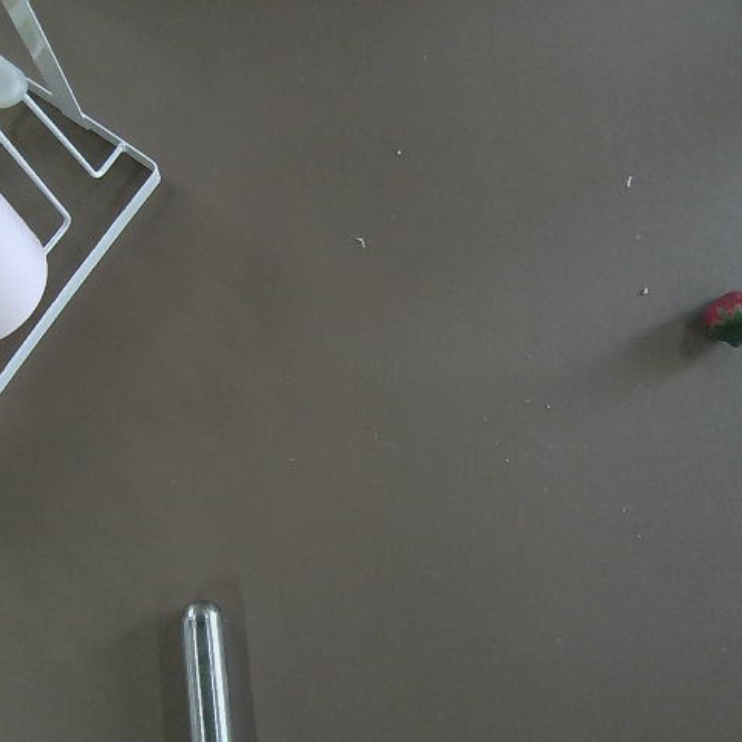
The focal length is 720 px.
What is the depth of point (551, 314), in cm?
43.7
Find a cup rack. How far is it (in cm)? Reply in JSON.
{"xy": [53, 309], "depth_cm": 41.8}
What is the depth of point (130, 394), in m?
0.417
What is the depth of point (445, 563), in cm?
41.2
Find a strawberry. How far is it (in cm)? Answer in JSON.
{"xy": [735, 317], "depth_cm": 41.5}
